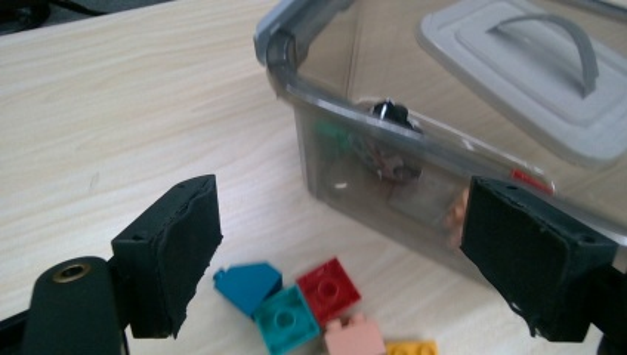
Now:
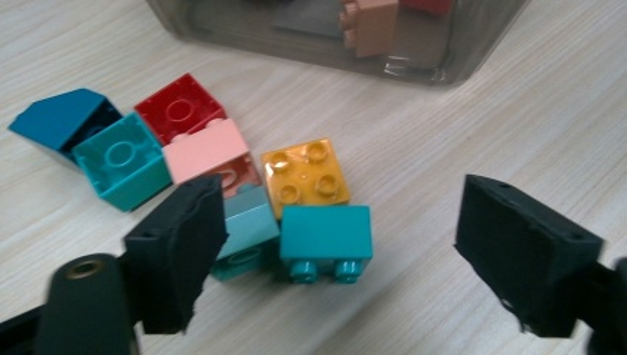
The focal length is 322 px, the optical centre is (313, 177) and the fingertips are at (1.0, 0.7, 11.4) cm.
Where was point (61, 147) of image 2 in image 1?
[252, 312]
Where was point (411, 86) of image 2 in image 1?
[490, 289]
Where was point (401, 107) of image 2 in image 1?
[483, 306]
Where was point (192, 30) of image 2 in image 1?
[326, 190]
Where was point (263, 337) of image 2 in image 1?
out of view
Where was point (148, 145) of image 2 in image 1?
[304, 316]
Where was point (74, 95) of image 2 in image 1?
[260, 268]
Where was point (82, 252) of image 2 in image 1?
out of view
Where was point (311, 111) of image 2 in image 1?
[413, 294]
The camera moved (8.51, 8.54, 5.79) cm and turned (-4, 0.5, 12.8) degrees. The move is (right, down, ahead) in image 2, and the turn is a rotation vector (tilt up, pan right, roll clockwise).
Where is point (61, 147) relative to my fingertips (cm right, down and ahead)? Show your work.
Match in image 1: (252, 312)
Lens distortion: small
With the camera's turn undone = (252, 312) rotated by (4, -0.5, -12.8) degrees = (279, 297)
Parallax in x = 279 - 61 = 218 px
Pixels from centre = 279 - 313 = -34 px
Depth = (focal length × move right - pixels from centre × move ahead) / parallax = (322 × 8.51 - (-34) × 5.79) / 218 = (2740.22 - (-196.86)) / 218 = 2937.08 / 218 = 13.5 cm
Right of the camera = (x - centre x) × depth / focal length = (61 - 313) × 13.5 / 322 = -10.6 cm
Down from the camera = (y - centre y) × depth / focal length = (147 - 177) × 13.5 / 322 = -1.3 cm
From the fingertips = (right, down, depth) - fingertips = (-10.6, -1.3, 13.5) - (1.0, 0.7, 11.4) = (-11.6, -2.0, 2.1) cm
Between the fingers? no
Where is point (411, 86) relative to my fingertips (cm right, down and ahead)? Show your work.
Match in image 1: (490, 289)
Lens distortion: small
With the camera's turn undone = (490, 289) rotated by (4, -0.5, -12.8) degrees = (501, 224)
Parallax in y = 224 - 86 = 138 px
Pixels from centre = 224 - 177 = 47 px
Depth = (focal length × move down - pixels from centre × move ahead) / parallax = (322 × 8.54 - 47 × 5.79) / 138 = (2749.88 - 272.13) / 138 = 2477.75 / 138 = 18.0 cm
Right of the camera = (x - centre x) × depth / focal length = (411 - 313) × 18.0 / 322 = 5.5 cm
Down from the camera = (y - centre y) × depth / focal length = (86 - 177) × 18.0 / 322 = -5.1 cm
From the fingertips = (right, down, depth) - fingertips = (5.5, -5.1, 18.0) - (1.0, 0.7, 11.4) = (4.5, -5.8, 6.6) cm
Between the fingers? no
